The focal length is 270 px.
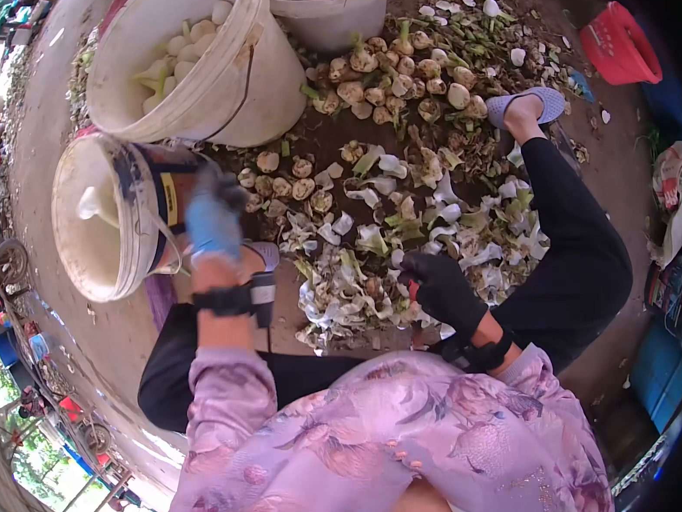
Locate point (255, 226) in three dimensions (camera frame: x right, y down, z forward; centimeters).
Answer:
(-20.5, -7.2, 61.7)

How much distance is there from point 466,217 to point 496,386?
0.40 metres

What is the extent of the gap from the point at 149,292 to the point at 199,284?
59.3 cm

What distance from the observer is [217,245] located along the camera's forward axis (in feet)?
0.93

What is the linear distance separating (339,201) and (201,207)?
34.2 cm

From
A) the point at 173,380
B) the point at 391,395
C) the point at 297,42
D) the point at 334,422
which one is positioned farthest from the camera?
the point at 297,42

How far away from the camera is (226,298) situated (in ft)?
0.94

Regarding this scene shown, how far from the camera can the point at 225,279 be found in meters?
0.29

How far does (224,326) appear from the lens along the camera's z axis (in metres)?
0.28

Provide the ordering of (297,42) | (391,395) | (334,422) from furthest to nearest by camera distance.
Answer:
1. (297,42)
2. (391,395)
3. (334,422)

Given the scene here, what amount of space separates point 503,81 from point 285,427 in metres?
0.75

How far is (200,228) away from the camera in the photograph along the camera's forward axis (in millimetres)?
286

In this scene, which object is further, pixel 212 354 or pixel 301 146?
pixel 301 146

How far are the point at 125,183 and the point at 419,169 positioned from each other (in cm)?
53.7

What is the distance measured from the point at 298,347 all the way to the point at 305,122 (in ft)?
1.96

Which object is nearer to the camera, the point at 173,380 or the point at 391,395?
the point at 391,395

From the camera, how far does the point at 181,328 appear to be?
1.205 feet

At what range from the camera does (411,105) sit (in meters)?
0.50

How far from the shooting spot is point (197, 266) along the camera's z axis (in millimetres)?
278

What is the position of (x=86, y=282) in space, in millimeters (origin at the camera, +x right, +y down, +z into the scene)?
(-508, 55, 348)

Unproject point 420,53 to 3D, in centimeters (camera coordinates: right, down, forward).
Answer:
(20.1, -46.9, 47.1)

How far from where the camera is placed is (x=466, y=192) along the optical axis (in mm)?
535
